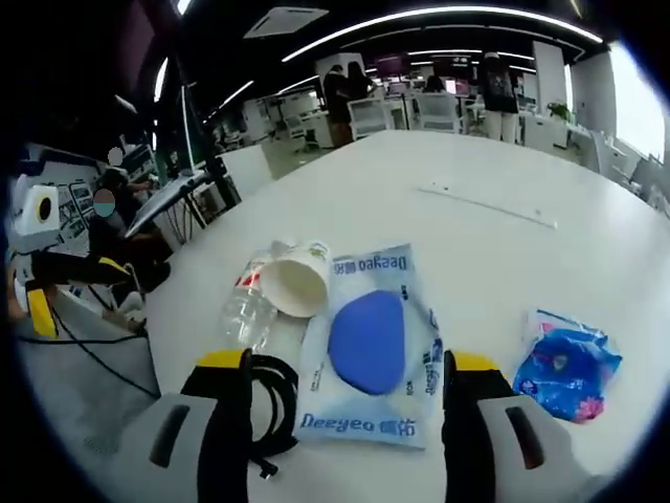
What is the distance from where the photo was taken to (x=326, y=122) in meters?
3.587

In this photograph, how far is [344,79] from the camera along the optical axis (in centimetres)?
248.7

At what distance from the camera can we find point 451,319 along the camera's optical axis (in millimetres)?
203

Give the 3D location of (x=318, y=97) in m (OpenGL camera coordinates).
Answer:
(-0.639, 3.723, -4.237)

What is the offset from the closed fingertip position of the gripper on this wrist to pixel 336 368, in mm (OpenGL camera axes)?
(-20, -47, -55)

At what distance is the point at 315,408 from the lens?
0.495ft

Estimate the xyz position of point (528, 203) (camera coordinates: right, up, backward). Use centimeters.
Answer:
(35.8, 10.2, -31.6)

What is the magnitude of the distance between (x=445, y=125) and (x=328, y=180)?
2352 mm

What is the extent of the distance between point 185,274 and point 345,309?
370 millimetres

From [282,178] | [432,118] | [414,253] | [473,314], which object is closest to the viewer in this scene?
[473,314]

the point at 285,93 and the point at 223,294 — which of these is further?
the point at 285,93

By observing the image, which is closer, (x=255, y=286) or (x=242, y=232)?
(x=255, y=286)

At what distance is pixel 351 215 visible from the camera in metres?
0.396

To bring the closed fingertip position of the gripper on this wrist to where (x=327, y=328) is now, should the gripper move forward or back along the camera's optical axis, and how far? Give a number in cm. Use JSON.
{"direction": "forward", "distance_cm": 9.1}

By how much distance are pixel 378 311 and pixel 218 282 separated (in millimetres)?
274

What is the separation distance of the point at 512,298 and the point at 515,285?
0.021 metres

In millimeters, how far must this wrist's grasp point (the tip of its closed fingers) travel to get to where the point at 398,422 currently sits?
80

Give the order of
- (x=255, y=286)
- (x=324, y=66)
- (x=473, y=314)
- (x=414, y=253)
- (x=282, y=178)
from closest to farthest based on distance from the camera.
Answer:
(x=473, y=314)
(x=255, y=286)
(x=414, y=253)
(x=282, y=178)
(x=324, y=66)

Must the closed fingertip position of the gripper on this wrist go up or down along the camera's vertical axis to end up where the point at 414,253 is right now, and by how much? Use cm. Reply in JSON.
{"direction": "up", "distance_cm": 5.9}

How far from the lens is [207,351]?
0.745 feet

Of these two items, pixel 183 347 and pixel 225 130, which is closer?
pixel 183 347

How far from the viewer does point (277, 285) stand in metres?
0.221

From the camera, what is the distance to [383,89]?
2735 mm

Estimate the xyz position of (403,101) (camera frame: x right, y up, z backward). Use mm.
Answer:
(911, 2440, -2789)

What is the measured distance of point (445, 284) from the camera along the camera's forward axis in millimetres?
237

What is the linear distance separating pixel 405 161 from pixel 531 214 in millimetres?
372

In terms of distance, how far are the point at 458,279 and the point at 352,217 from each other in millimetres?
215
